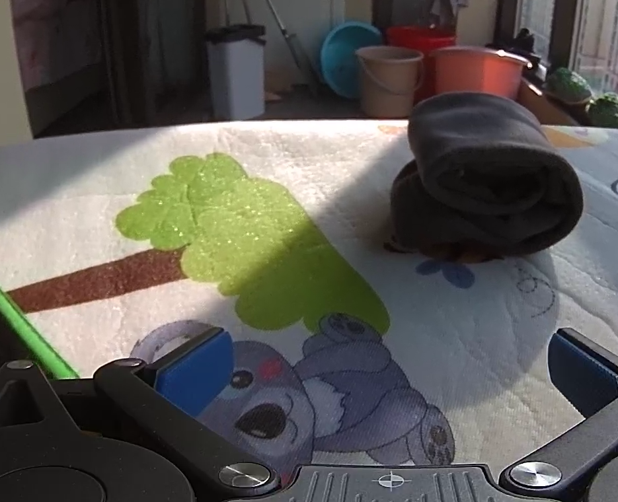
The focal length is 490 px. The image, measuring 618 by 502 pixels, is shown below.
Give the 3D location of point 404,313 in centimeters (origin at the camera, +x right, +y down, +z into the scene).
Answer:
(5.4, 3.7, 28.2)

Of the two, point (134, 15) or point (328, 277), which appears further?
point (134, 15)

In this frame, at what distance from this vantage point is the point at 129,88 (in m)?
1.503

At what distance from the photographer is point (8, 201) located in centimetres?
38.5

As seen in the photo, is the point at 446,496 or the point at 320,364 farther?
the point at 320,364

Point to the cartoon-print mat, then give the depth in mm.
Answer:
(229, 199), 398 mm

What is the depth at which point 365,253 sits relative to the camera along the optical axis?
0.332 meters

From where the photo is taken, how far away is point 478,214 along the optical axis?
12.12 inches

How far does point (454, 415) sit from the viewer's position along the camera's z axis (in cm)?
22.2

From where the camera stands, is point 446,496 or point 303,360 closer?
point 446,496

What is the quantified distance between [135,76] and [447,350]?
5.046 ft

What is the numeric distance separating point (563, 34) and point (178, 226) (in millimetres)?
1758

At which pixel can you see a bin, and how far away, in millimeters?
(236, 80), 1866 millimeters

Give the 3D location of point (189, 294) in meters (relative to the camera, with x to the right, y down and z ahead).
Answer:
(-0.075, 0.027, 0.303)

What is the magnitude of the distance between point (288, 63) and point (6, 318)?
2.144 meters

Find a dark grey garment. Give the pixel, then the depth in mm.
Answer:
(484, 189), 303 mm

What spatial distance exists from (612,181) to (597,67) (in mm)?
1340

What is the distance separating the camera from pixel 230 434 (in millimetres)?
221

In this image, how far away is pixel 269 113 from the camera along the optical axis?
6.644ft

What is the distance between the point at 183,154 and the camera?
0.459 meters
